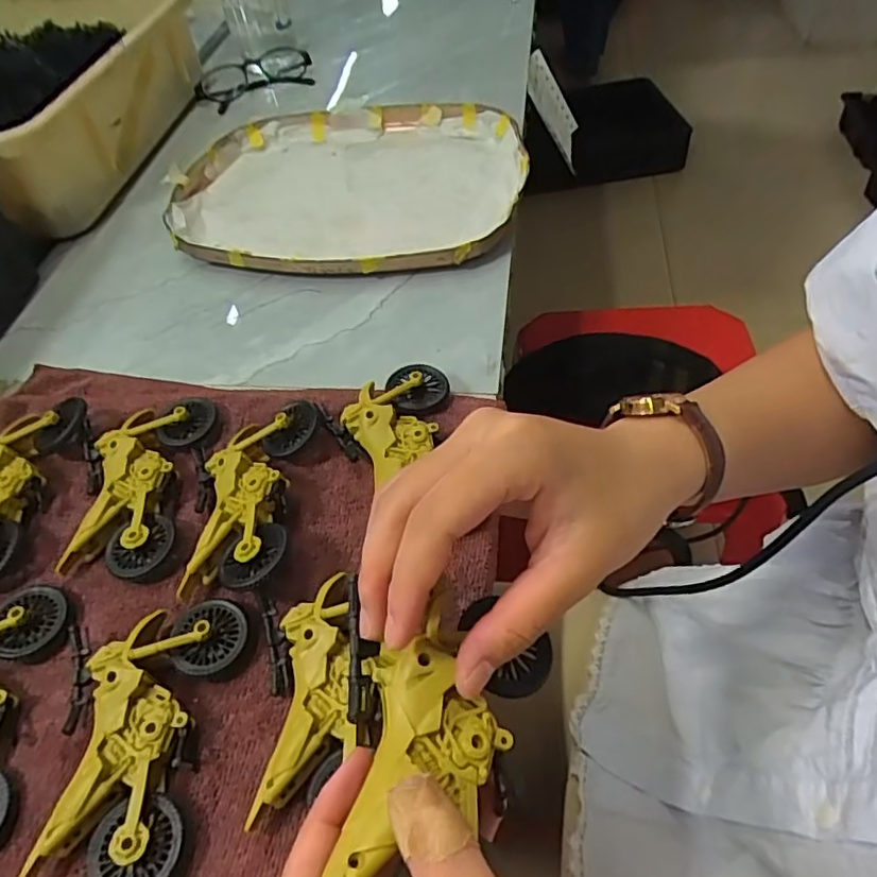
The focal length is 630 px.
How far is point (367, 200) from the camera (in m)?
0.537
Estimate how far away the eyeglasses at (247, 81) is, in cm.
71.7
